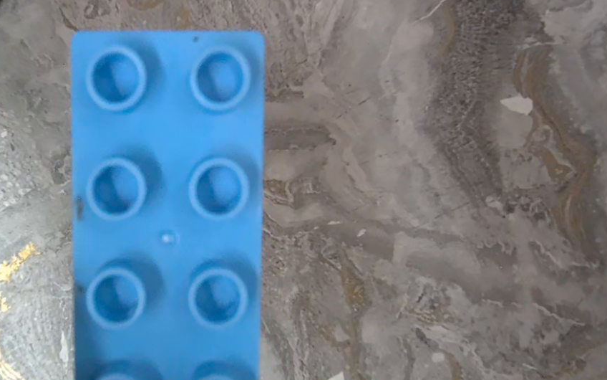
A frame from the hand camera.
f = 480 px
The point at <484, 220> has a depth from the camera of 9 inches.
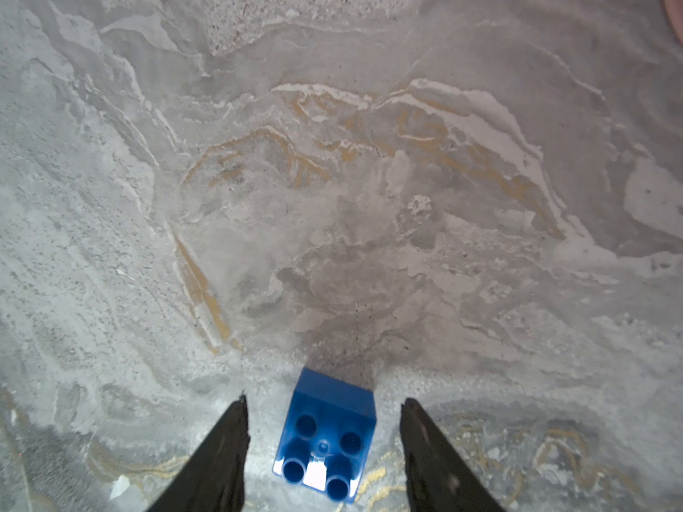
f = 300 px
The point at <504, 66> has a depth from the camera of 5 inches.
